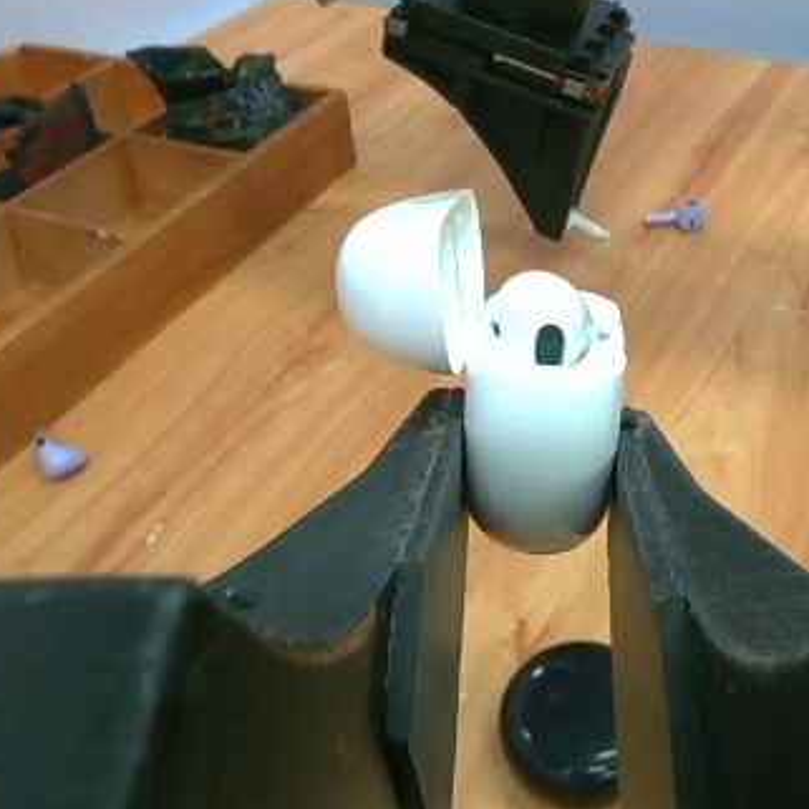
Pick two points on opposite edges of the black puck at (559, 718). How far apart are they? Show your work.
Actual size ≈ 4.4 cm
Opposite edges: (559, 646), (559, 800)
Size in the image = 800 − 646 = 154 px
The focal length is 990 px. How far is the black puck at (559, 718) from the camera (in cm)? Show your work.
Depth = focal length × actual size / size in the image = 990 × 4.4 / 154 = 28.3 cm
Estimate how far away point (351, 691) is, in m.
0.064
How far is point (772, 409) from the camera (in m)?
0.411
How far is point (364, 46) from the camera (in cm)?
76.2
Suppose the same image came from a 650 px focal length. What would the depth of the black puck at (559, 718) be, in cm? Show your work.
Depth = focal length × actual size / size in the image = 650 × 4.4 / 154 = 18.6 cm
